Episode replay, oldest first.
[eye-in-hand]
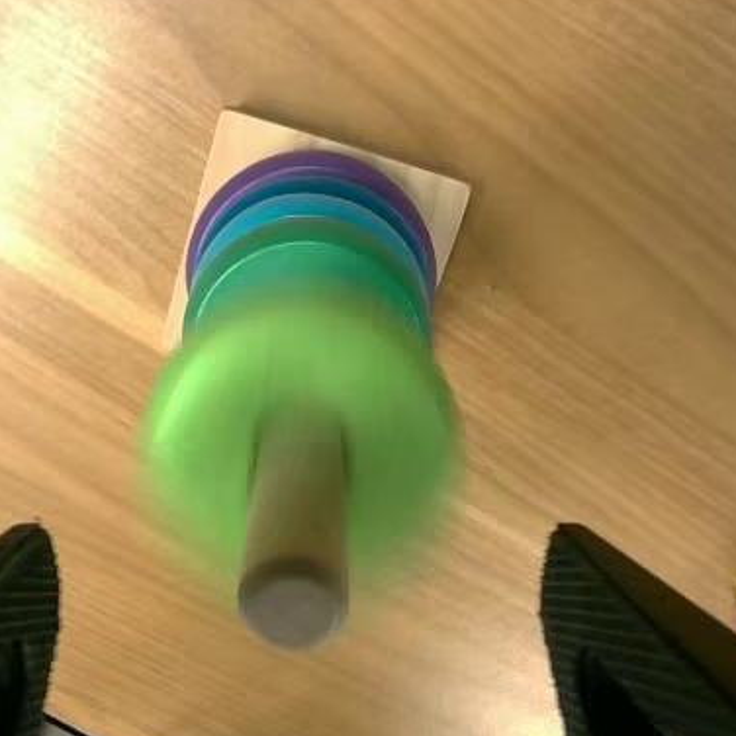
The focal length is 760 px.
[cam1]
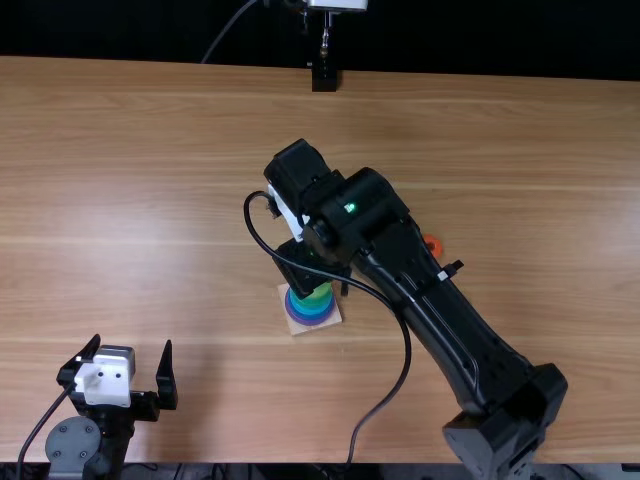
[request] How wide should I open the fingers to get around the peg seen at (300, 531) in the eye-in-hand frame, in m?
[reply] 0.013
